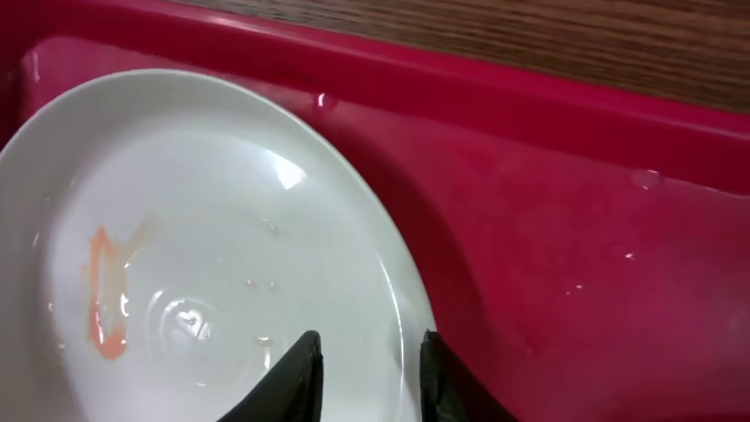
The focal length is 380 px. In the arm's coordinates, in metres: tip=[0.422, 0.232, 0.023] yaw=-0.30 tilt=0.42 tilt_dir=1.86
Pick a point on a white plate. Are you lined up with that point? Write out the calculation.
White plate: pixel (256, 256)
Going straight down, the gripper lands at: (389, 317)
Error right in the picture ≈ -0.046 m
Error up in the picture ≈ 0.016 m
Picture right, in the arm's axes = (cos(yaw), sin(yaw)) = (cos(-0.30), sin(-0.30)) = (0.955, -0.296)
Picture up, in the arm's axes = (-sin(yaw), cos(yaw)) = (0.296, 0.955)
Move = error right * picture right + error up * picture up = -0.046 * (0.955, -0.296) + 0.016 * (0.296, 0.955) = (-0.039, 0.029) m
Target = tip + move = (0.422, 0.232) + (-0.039, 0.029) = (0.383, 0.261) m
Distance to move = sqrt((-0.039)^2 + 0.029^2) = 0.049 m
Lined up (within 0.02 m)? 0.049 >= 0.02, so no
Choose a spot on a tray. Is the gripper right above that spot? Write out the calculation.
Tray: pixel (560, 186)
Going straight down, the gripper lands at: (389, 317)
Error right in the picture ≈ 0.048 m
Error up in the picture ≈ 0.040 m
Picture right, in the arm's axes = (cos(yaw), sin(yaw)) = (cos(-0.30), sin(-0.30)) = (0.955, -0.296)
Picture up, in the arm's axes = (-sin(yaw), cos(yaw)) = (0.296, 0.955)
Move = error right * picture right + error up * picture up = 0.048 * (0.955, -0.296) + 0.040 * (0.296, 0.955) = (0.058, 0.024) m
Target = tip + move = (0.422, 0.232) + (0.058, 0.024) = (0.480, 0.256) m
Distance to move = sqrt(0.058^2 + 0.024^2) = 0.063 m
Lined up (within 0.02 m)? 0.063 >= 0.02, so no
